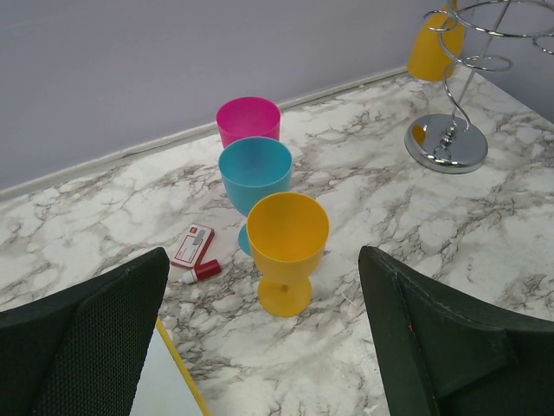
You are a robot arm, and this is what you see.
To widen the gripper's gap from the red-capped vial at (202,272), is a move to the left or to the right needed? Right
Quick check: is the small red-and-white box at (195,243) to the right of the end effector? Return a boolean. False
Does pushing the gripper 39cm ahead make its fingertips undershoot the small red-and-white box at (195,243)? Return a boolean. False
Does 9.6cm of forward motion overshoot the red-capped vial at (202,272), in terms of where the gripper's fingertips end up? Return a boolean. False
